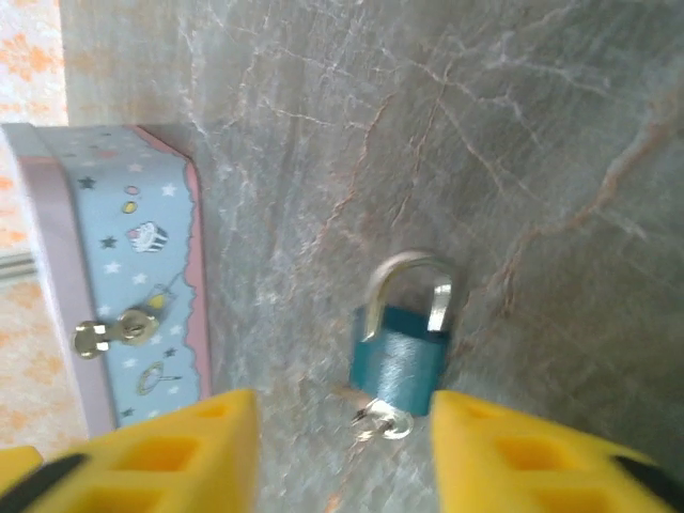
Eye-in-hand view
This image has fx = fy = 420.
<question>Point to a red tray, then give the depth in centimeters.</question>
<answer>The camera can't see the red tray from here.</answer>
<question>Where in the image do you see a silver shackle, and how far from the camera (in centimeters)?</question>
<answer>(412, 283), 11.4 cm</answer>
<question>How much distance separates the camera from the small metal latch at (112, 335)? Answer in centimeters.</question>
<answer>about 21.6 cm</answer>
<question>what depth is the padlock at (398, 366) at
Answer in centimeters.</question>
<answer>about 10.9 cm</answer>
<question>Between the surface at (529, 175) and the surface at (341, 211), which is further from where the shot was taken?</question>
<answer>the surface at (341, 211)</answer>
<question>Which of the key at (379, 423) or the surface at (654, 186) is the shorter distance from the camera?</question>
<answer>the surface at (654, 186)</answer>
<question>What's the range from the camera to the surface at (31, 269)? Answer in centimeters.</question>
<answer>about 74.2 cm</answer>
